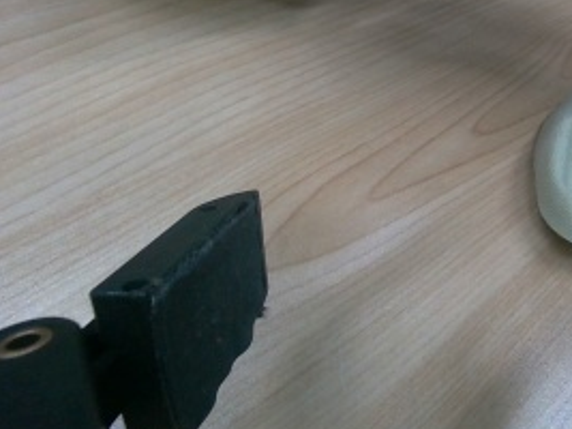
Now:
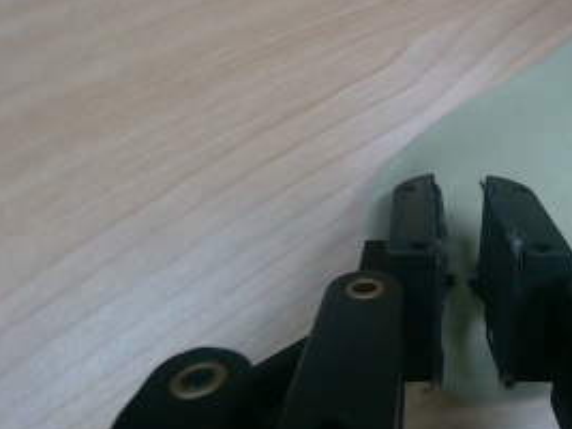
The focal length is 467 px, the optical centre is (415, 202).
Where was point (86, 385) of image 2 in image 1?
[175, 44]
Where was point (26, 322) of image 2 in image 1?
[137, 19]
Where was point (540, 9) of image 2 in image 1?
out of view
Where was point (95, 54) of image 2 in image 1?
out of view
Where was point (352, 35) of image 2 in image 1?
out of view
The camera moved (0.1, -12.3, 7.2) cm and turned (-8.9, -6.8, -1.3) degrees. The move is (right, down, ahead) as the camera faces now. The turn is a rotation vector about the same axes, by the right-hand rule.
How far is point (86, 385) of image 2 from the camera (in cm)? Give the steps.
Match in image 1: (175, 44)
Lens distortion: small
Corrected for the turn = (175, 44) rotated by (8.9, 6.8, 1.3) degrees = (233, -36)
Disparity in y = -36 − 385 = -421 px
Pixels from centre = -36 − 202 = -238 px
Depth = (focal length × move down − pixels from centre × move ahead) ÷ disparity = (467 × (-12.3) − (-238) × 7.2) ÷ (-421) = (-5744.1 − (-1713.6)) ÷ (-421) = -4030.5 ÷ (-421) = 9.6 cm
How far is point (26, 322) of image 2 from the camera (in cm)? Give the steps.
Match in image 1: (137, 19)
Lens distortion: small
Corrected for the turn = (137, 19) rotated by (8.9, 6.8, 1.3) degrees = (195, -62)
Disparity in y = -62 − 322 = -384 px
Pixels from centre = -62 − 202 = -264 px
Depth = (focal length × move down − pixels from centre × move ahead) ÷ disparity = (467 × (-12.3) − (-264) × 7.2) ÷ (-384) = (-5744.1 − (-1900.8)) ÷ (-384) = -3843.3 ÷ (-384) = 10.0 cm
